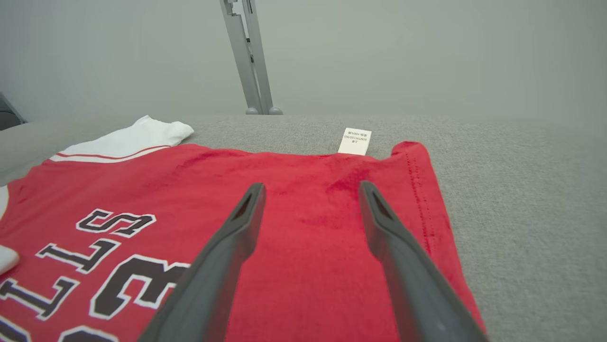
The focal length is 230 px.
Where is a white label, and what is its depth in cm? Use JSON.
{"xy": [354, 141], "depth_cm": 23.1}
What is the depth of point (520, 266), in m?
0.14
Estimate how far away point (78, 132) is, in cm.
35.3
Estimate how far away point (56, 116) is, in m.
0.84
